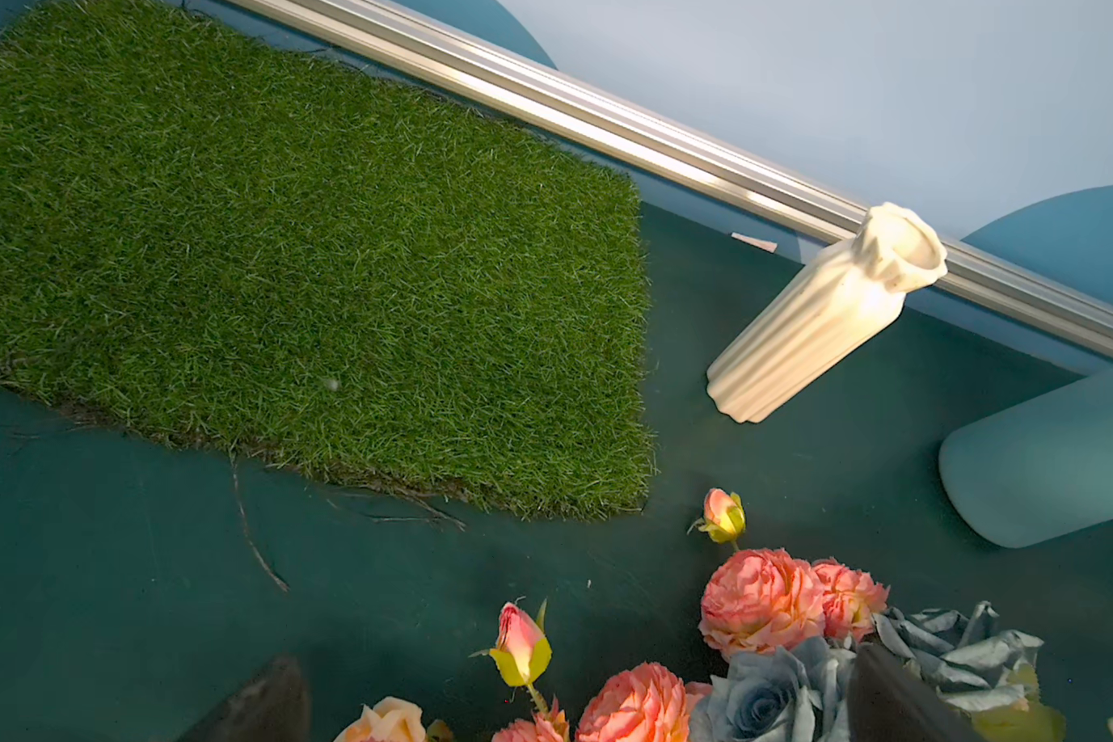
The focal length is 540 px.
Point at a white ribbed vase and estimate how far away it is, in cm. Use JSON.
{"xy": [841, 297], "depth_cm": 30.5}
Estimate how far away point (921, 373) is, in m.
0.505
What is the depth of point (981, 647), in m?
0.270
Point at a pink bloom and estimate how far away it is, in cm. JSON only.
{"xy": [760, 604], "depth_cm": 30.1}
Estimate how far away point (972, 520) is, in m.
0.430
